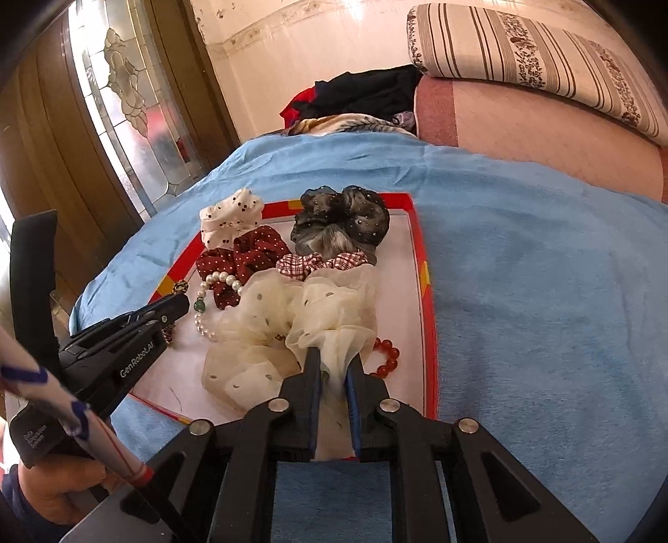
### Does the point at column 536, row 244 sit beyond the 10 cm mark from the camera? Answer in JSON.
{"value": true}

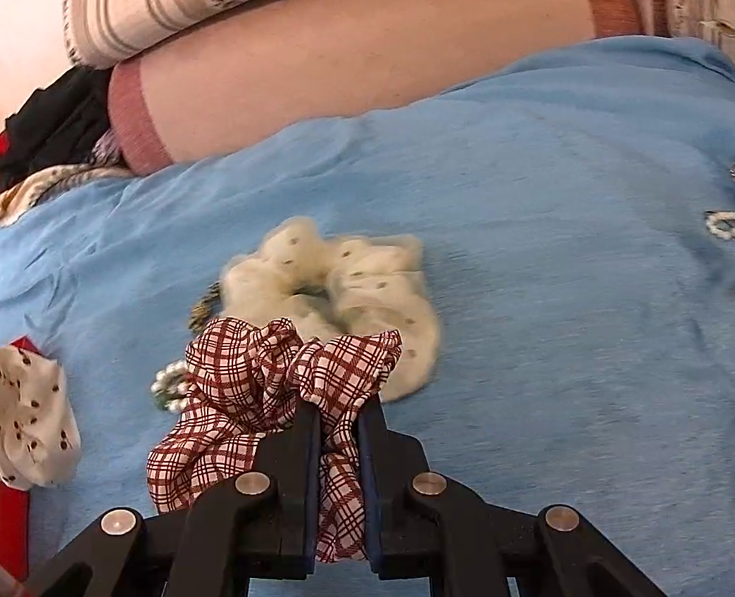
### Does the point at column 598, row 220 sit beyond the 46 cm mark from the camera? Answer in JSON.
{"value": false}

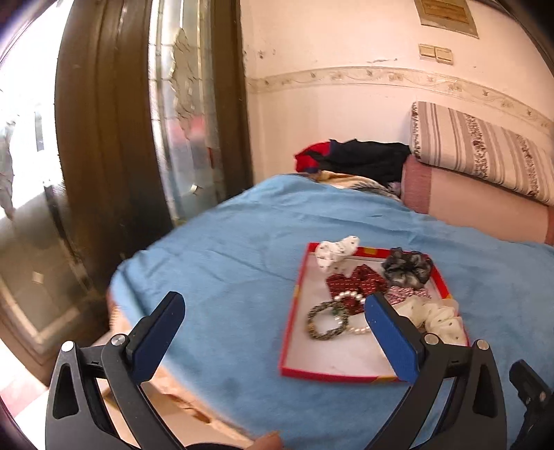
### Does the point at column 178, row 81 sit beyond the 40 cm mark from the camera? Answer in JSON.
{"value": true}

